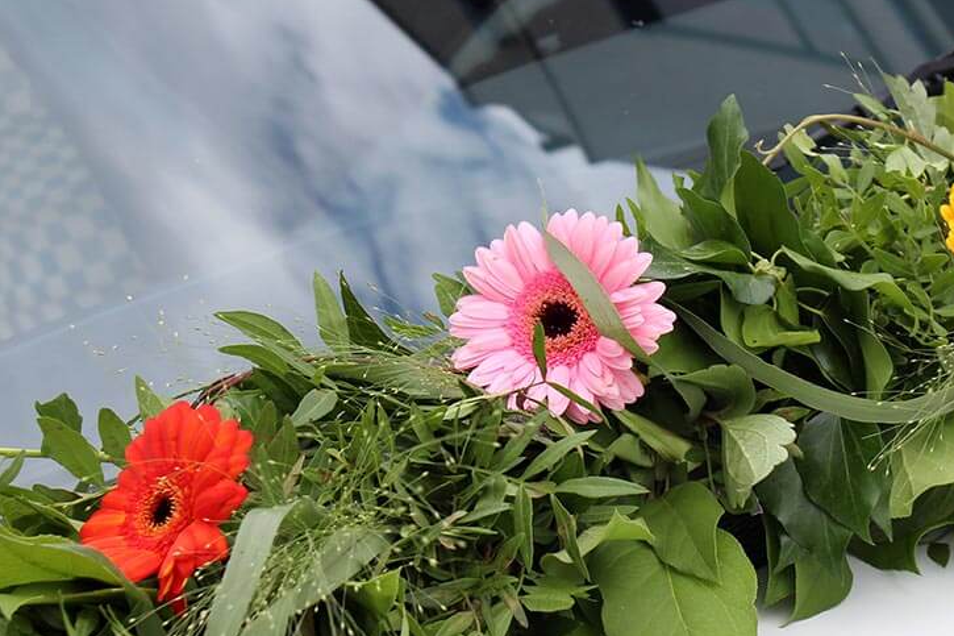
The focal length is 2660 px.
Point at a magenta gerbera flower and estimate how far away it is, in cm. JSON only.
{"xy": [561, 316], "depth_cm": 135.2}
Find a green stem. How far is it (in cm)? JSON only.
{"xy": [863, 124], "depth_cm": 150.2}
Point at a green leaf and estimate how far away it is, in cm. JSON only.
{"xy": [849, 402], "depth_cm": 134.3}
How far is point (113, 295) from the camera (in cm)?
153.0
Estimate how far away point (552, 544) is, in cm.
132.5
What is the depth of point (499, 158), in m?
1.623
